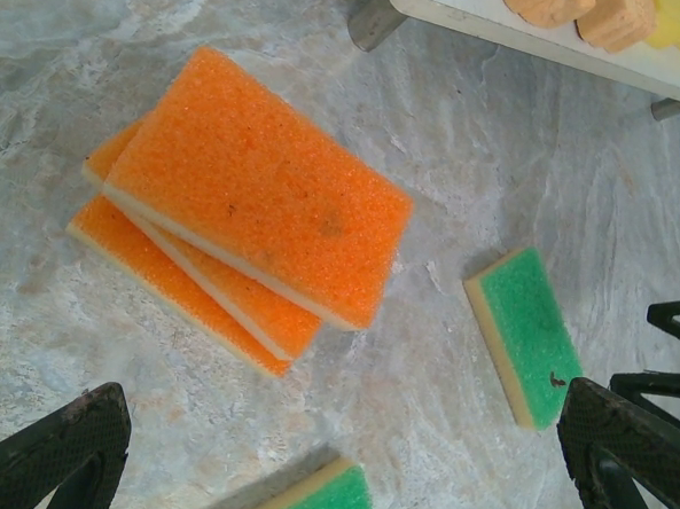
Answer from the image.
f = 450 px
- the spot at (275, 211) observed depth: 18 centimetres.
- lens-to-spot at (306, 319) distance: 20 centimetres.
- the spot at (317, 57) → the spot at (406, 164) length: 9 centimetres.
- depth to the spot at (536, 258): 34 centimetres.
- relative depth the spot at (497, 30) wrt the spot at (346, 491): 6 centimetres.
